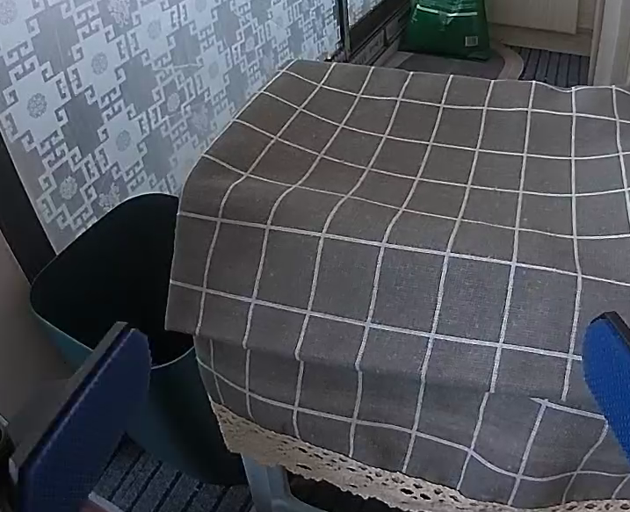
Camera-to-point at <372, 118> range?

379 millimeters

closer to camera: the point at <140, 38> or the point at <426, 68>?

The point at <140, 38>

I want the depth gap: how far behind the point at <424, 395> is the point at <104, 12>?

339 millimeters

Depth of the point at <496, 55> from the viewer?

1439 millimeters

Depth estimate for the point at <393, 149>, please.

354 millimeters

